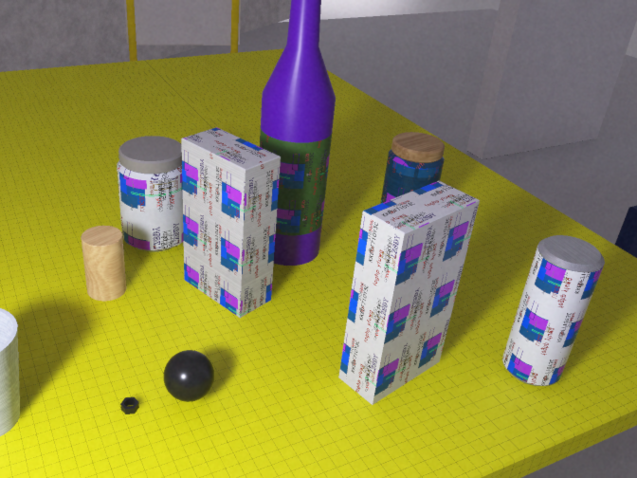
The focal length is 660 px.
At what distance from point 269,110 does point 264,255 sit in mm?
146

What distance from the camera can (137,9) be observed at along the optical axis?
92.26 inches

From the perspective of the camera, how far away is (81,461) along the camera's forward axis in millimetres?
492

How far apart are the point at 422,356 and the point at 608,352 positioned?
0.204 metres

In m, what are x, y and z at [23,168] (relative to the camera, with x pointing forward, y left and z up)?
(0.886, 0.406, 0.097)

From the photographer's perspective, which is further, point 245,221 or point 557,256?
point 245,221

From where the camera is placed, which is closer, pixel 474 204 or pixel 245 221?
pixel 474 204

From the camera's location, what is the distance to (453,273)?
1.854 feet

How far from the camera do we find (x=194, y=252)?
2.192ft

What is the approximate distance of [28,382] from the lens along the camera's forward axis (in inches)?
21.80

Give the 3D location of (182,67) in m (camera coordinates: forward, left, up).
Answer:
(1.309, 0.273, 0.343)

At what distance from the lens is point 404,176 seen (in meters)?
0.808

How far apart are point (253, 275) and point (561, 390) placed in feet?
0.994

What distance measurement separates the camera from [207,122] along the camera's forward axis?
1077mm

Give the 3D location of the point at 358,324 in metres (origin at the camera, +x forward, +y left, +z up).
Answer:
(0.552, -0.033, -0.072)

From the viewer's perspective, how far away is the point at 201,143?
0.608 meters

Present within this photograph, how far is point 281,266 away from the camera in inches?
29.12

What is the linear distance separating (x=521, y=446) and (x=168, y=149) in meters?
0.453

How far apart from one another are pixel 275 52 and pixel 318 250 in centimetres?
81.1

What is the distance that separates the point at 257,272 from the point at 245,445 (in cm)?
18.0
